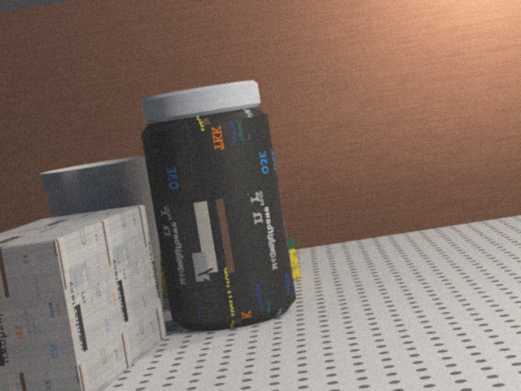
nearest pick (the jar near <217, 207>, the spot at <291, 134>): jar near <217, 207>
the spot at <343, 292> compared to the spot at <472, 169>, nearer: spot at <343, 292>
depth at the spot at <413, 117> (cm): 112.7
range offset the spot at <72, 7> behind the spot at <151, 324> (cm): 56.1
